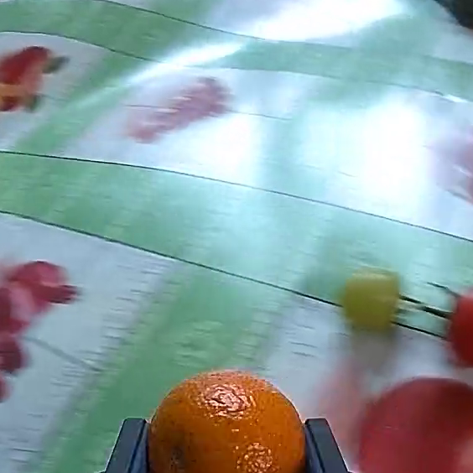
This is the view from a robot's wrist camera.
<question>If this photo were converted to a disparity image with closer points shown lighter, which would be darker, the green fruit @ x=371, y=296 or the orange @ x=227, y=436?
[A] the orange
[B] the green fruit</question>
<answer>B</answer>
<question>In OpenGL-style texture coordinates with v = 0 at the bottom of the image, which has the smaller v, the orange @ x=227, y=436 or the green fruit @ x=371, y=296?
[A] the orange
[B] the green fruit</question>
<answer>A</answer>
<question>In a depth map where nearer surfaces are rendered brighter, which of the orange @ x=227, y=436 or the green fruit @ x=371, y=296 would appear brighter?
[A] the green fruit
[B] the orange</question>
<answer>B</answer>
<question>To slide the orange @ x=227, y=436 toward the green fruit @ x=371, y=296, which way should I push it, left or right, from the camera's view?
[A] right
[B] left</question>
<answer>A</answer>
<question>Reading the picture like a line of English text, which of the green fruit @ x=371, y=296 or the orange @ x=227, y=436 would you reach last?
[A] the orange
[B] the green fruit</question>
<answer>B</answer>
